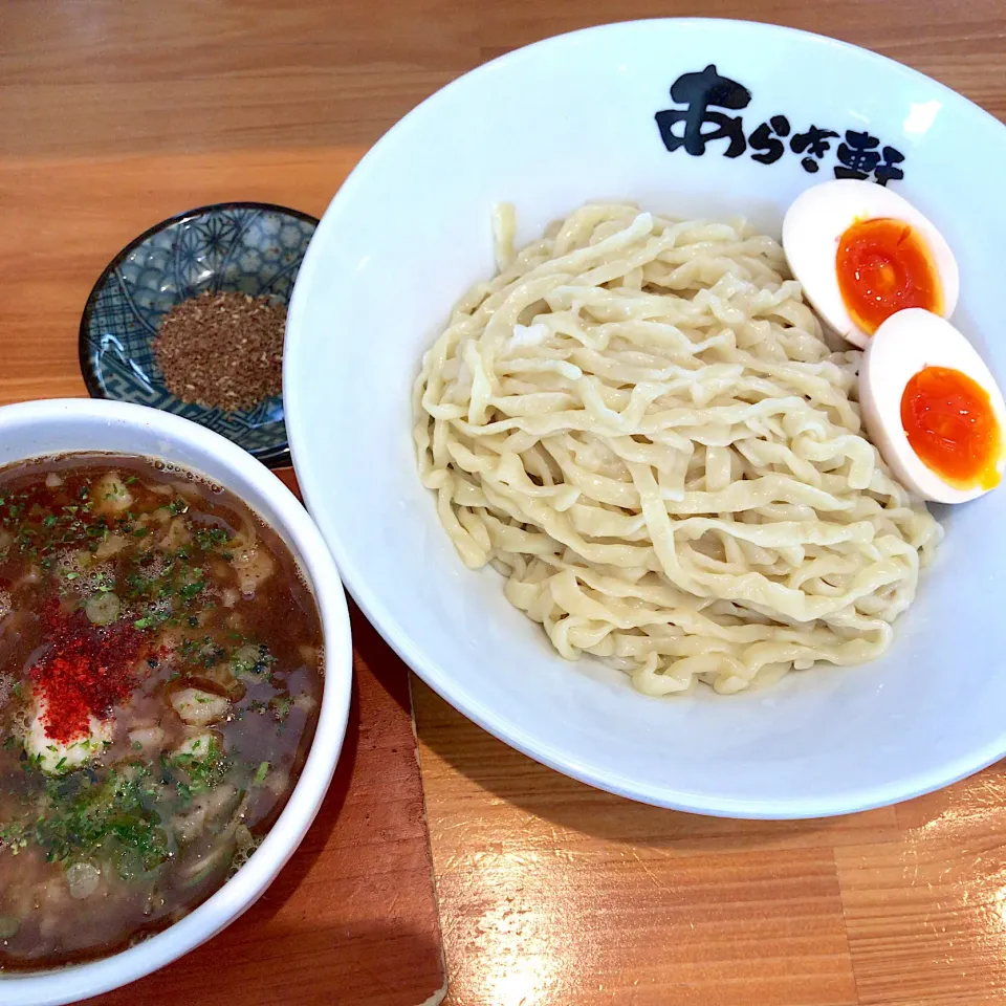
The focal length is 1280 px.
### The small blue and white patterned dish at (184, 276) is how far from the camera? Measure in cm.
39.7

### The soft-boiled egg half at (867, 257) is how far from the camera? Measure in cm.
37.0

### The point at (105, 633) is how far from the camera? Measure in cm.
29.4

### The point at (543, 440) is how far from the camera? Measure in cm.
35.2

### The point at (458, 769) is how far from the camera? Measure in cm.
33.6

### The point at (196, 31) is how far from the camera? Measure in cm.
43.7

